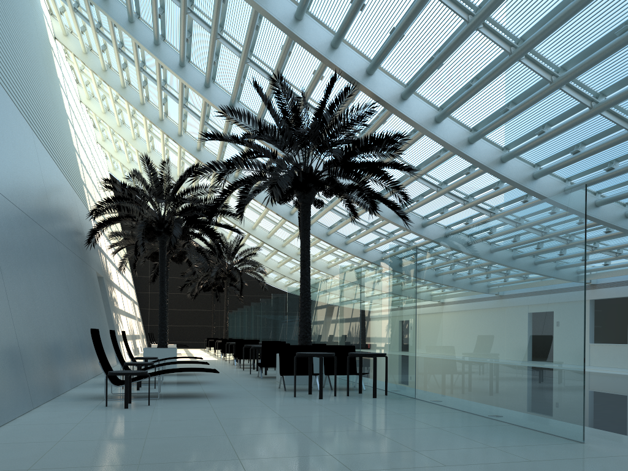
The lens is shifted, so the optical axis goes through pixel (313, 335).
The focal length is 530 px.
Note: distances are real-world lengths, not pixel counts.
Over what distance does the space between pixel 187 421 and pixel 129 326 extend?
21858 mm

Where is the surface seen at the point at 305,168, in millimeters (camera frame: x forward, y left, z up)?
(12175, 189, 3781)

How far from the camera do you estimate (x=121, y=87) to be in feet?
72.8

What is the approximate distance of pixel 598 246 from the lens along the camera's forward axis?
17.4 meters

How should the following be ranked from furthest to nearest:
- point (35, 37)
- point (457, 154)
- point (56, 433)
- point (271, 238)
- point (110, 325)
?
point (271, 238), point (110, 325), point (35, 37), point (457, 154), point (56, 433)

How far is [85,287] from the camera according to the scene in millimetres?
14951

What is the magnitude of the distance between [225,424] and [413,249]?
4.70 meters

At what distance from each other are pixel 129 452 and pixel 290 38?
11000 mm

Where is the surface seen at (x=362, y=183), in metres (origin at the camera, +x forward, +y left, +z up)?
(11.22, -1.02, 3.17)

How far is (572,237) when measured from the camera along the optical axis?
5.63 m

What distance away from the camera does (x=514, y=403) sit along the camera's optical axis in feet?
21.5

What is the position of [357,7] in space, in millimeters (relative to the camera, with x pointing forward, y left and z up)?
(10338, -836, 6341)

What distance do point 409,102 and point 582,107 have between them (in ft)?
12.0

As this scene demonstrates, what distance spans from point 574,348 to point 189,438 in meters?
4.10

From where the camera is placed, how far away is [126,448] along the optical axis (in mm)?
4981

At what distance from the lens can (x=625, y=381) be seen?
46.6ft

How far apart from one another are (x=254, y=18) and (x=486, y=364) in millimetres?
10089

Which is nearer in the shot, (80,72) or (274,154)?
(274,154)

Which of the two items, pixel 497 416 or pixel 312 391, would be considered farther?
pixel 312 391

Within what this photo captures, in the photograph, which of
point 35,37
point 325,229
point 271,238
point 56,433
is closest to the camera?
point 56,433

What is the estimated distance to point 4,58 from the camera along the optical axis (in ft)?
35.4

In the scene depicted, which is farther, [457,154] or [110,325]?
[110,325]

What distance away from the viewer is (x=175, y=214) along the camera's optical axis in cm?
1781
